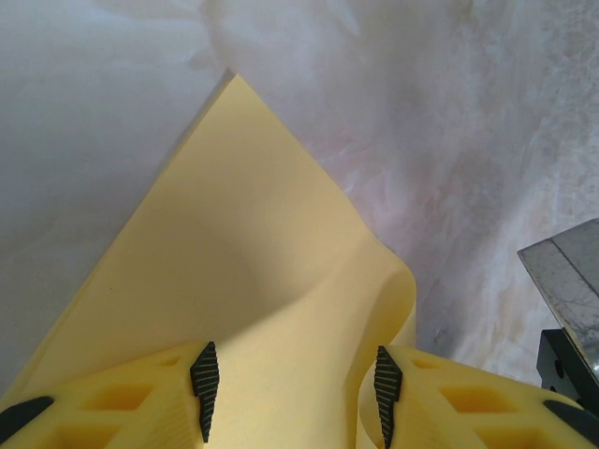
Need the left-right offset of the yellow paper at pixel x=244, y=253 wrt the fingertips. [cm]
left: 1.4
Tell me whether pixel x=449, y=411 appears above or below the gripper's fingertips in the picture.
below
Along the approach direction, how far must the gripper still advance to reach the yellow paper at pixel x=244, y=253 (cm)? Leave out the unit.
1.8
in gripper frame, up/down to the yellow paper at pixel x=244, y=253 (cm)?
up: 2.2
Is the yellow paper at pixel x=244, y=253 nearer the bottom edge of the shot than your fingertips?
no
